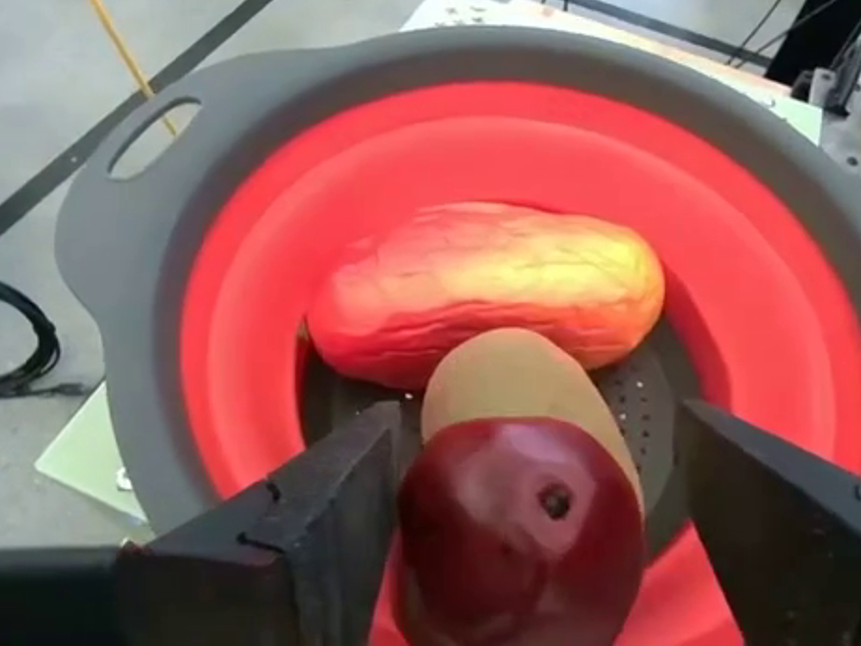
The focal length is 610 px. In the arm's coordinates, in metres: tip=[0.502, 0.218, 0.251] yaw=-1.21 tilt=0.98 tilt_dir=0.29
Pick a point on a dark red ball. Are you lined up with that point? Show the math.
Dark red ball: at (520, 533)
Going straight down, the gripper lands at: (535, 421)
Offset right in the picture ≈ -0.004 m
Offset up in the picture ≈ -0.023 m
Picture right, in the arm's axes = (cos(yaw), sin(yaw)) = (cos(-1.21), sin(-1.21)) = (0.353, -0.936)
Picture up, in the arm's axes = (-sin(yaw), cos(yaw)) = (0.936, 0.353)
Move = offset right × picture right + offset up × picture up = -0.004 × (0.353, -0.936) + (-0.023) × (0.936, 0.353) = (-0.023, -0.004) m
New position = tip + move = (0.502, 0.218) + (-0.023, -0.004) = (0.479, 0.214) m
Distance to move = √((-0.023)² + (-0.004)²) = 0.023 m
Lined up (within 0.02 m)? 0.023 ≥ 0.02, so no
